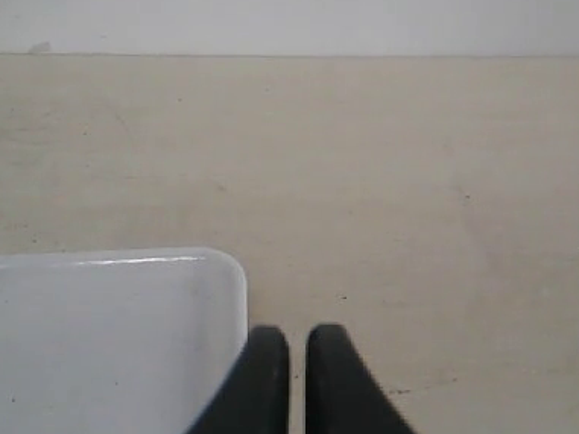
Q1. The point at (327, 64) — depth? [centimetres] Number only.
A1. 66.7

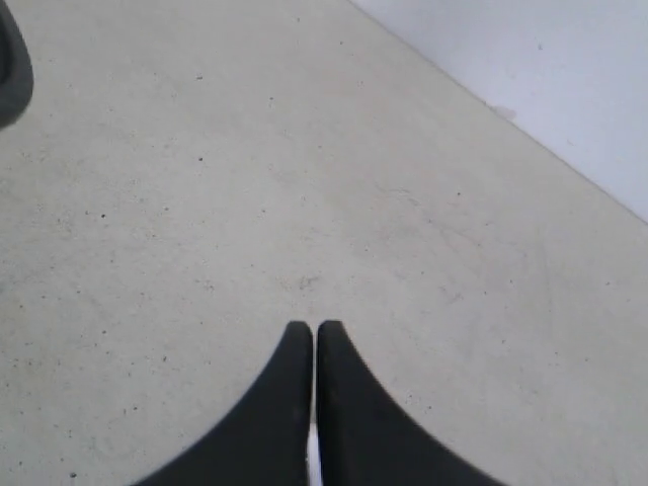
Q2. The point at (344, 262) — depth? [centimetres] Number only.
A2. 33.2

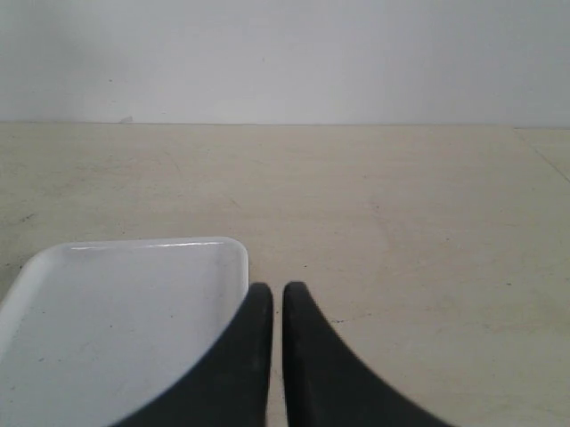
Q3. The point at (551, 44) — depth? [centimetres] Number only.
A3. 61.8

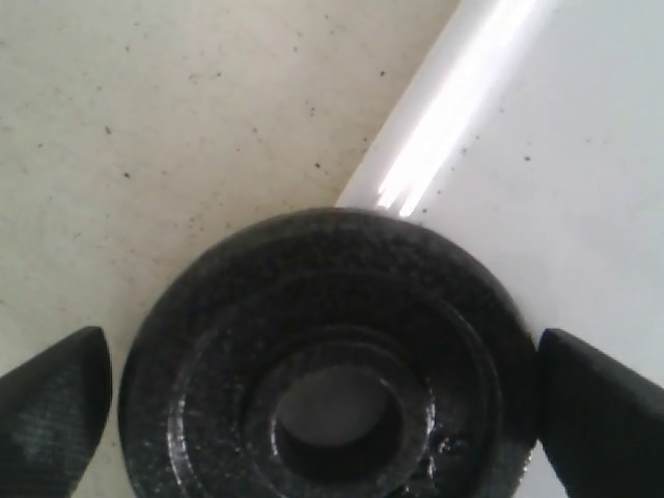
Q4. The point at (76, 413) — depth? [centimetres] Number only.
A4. 10.3

